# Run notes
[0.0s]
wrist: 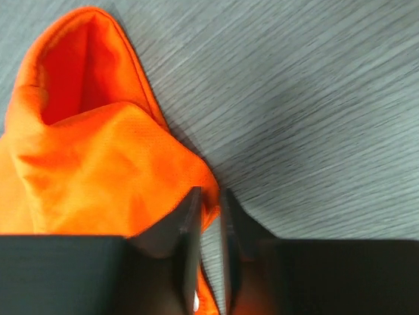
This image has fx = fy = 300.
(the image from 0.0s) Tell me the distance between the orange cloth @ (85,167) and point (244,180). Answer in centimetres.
Roughly 8.2 cm in a straight line.
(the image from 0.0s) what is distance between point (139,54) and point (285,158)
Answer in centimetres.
They're about 9.3 cm apart.
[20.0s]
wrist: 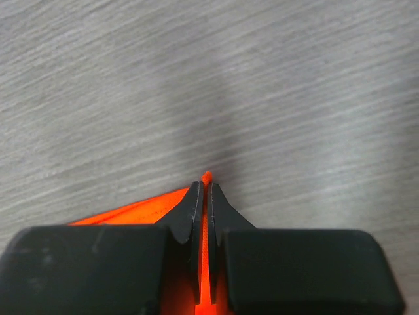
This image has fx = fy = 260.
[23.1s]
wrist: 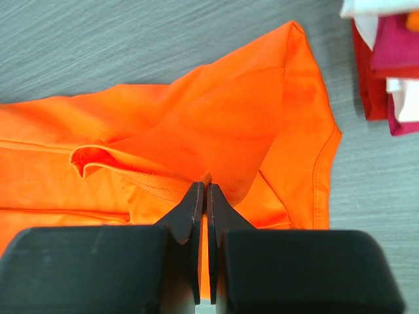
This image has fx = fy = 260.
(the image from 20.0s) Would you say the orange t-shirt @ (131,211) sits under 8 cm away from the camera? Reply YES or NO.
NO.
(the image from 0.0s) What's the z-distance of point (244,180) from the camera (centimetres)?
Its depth is about 14.6 cm.
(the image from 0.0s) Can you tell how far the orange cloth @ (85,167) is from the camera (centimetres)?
Estimated at 15.3 cm.
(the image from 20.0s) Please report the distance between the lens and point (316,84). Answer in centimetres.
13.4 cm or so.
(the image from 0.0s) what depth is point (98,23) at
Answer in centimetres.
14.7 cm or so.
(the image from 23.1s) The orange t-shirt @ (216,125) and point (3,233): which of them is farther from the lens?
Point (3,233) is deeper.
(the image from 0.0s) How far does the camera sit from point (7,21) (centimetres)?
Close to 19.6 cm.
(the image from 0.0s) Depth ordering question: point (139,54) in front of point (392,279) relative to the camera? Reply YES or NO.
NO.
